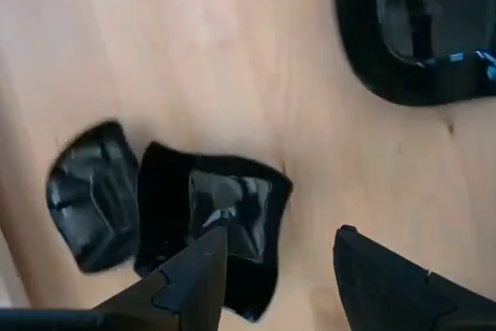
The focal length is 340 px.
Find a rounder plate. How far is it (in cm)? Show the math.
Location: (88, 205)
Edges: (72, 142), (126, 259)
Span in the image = √((126 - 72)² + (259 - 142)²) = 129 px
Real span ≈ 8.1 cm
Distance from the camera = focal length · real span / span in the image = 340 · 8.1 / 129 = 21.3 cm
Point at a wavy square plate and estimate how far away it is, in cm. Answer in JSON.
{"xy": [209, 201], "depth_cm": 20.1}
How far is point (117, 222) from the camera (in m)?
0.206
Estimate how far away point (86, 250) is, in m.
0.216
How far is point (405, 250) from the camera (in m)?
0.175
